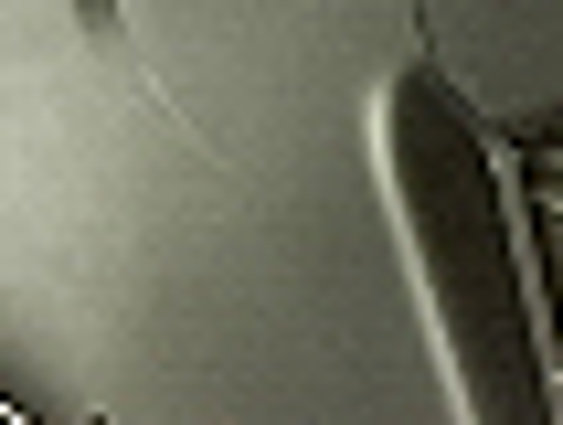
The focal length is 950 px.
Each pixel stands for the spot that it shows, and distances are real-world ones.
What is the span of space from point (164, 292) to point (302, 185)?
0.231ft

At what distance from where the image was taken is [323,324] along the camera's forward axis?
39.5 cm

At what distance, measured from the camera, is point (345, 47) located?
405 millimetres

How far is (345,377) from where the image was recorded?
0.40 metres

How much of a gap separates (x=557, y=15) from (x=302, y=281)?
0.19 m

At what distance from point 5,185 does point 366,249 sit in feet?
0.47

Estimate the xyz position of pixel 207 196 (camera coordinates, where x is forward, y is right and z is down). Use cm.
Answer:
(39.0, -2.9, -0.6)

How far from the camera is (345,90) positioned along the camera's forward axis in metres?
0.40

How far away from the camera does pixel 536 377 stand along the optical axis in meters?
0.38

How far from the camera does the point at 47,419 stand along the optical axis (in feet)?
1.21

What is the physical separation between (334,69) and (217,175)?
0.07 meters

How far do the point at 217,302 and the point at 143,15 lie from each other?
0.389 ft

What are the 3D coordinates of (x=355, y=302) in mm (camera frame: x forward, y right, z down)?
(398, 32, 38)

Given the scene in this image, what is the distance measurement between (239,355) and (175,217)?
0.06m

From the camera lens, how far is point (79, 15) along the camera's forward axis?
385mm

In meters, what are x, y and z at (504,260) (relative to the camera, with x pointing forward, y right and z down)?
(0.375, 0.090, 0.019)

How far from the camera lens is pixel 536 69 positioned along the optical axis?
0.45m

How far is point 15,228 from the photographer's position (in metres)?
0.37
